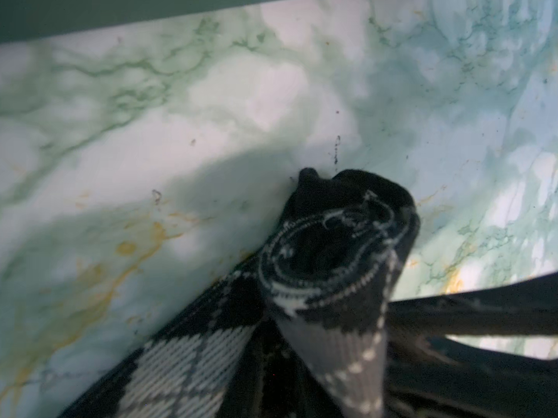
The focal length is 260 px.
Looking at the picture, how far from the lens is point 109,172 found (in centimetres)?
7.6

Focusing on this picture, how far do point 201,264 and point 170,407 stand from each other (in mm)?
37

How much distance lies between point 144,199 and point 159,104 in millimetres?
29

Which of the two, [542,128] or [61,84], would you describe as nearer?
[61,84]

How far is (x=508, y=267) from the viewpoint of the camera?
0.185 m

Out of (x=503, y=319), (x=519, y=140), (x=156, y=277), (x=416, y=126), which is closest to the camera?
(x=503, y=319)

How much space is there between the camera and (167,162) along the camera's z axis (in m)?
0.084

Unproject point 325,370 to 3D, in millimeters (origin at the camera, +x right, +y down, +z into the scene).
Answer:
(10, 33, 58)

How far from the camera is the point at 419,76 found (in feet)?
0.447

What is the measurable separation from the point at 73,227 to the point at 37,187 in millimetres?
13

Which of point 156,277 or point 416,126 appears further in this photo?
point 416,126

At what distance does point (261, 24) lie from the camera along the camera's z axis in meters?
0.096

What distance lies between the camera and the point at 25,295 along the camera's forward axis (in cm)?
6.9

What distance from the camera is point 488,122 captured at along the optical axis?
0.552 ft

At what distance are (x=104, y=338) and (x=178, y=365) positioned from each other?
24 millimetres

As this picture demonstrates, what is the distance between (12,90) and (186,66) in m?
0.046

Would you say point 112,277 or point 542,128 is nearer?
point 112,277

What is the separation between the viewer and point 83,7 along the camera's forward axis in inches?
2.71

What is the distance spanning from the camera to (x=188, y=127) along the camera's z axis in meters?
0.086

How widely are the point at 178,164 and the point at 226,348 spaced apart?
0.184ft

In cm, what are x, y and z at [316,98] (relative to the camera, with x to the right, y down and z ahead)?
(1.6, -4.4, 10.8)

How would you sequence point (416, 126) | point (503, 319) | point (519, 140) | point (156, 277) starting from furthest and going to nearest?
point (519, 140) → point (416, 126) → point (156, 277) → point (503, 319)

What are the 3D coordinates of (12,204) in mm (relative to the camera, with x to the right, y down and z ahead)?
(-70, -1, 67)
